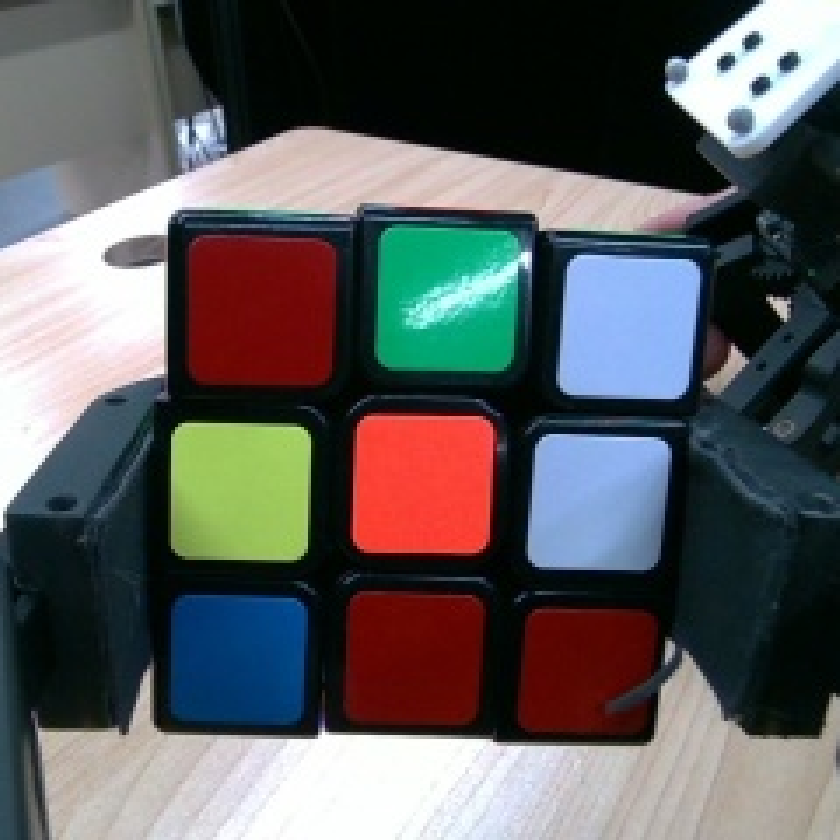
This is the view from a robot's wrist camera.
### Is the puzzle cube's width under 5.4 inches?
yes

### Along the viewing direction, how far away is the puzzle cube in inches? Roughly is fine.
3 inches

